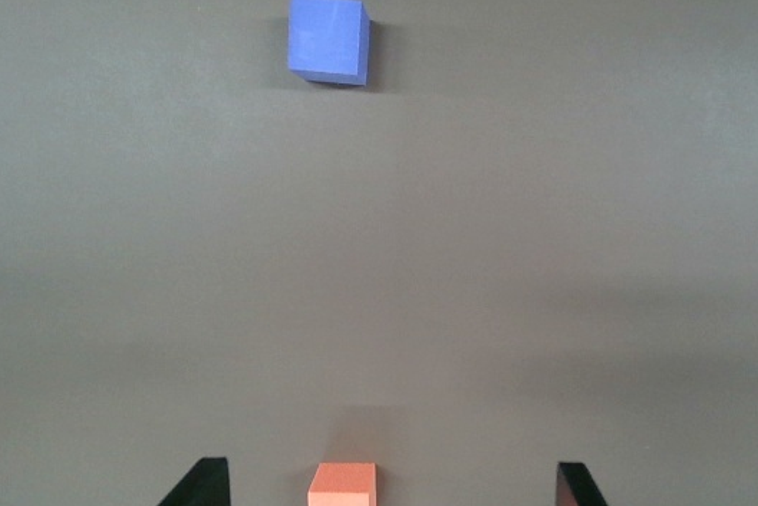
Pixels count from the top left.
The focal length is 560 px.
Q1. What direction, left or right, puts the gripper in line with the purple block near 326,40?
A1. Left, I think.

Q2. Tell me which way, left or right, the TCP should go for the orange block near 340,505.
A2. The answer is left.

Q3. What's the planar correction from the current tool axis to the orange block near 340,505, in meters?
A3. Go 0.078 m left and 0.215 m down.

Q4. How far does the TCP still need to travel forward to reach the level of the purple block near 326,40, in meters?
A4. Looks like 0.335 m.

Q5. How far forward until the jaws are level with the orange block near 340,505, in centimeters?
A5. 35.9 cm ahead.

